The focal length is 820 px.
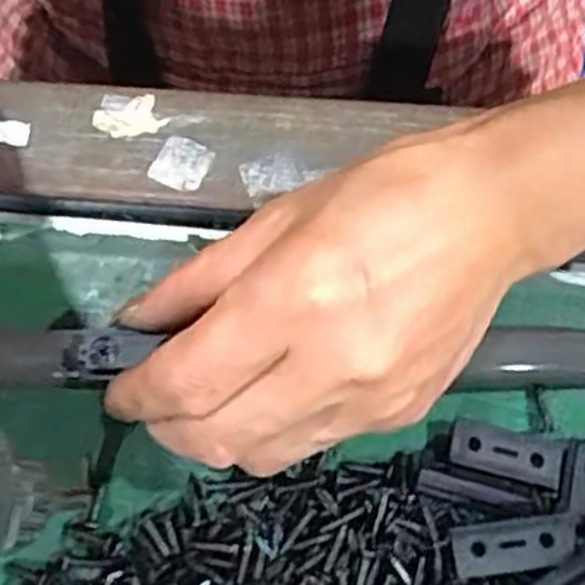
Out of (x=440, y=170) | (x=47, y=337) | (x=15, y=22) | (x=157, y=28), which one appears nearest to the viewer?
(x=440, y=170)

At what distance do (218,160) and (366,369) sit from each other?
0.379 ft

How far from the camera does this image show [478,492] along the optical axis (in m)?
0.26

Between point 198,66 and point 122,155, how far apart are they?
0.15m

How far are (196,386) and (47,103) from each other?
0.477ft

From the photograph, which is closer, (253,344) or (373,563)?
(253,344)

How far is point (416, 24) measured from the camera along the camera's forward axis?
1.282ft

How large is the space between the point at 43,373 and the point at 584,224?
0.18 meters

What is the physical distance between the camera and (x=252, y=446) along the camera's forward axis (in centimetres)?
22.8

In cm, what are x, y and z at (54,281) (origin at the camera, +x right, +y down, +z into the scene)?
(-8.5, -0.5, 29.6)

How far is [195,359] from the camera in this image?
214mm

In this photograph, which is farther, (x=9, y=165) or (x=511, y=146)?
(x=9, y=165)

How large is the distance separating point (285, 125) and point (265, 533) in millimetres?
138

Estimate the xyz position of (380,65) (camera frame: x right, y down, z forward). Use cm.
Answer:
(4.5, -11.5, 40.2)

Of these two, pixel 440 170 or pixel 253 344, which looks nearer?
pixel 253 344

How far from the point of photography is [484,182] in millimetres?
232

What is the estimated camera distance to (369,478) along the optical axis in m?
0.27

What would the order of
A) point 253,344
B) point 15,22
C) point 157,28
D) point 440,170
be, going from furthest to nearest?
point 15,22, point 157,28, point 440,170, point 253,344

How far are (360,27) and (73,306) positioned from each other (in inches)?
7.82

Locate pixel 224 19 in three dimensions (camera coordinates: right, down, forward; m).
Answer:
(-0.034, -0.134, 0.390)

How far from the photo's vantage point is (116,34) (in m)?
0.43

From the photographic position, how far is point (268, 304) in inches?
8.08

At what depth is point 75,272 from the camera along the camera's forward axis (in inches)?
11.66
